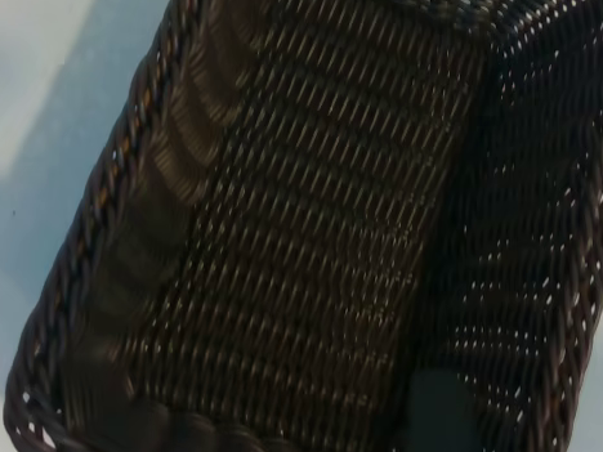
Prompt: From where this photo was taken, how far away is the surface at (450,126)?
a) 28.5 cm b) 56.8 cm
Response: a

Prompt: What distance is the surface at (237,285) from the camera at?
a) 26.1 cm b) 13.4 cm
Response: a

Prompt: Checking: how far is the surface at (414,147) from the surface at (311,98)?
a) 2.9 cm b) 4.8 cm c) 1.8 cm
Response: b

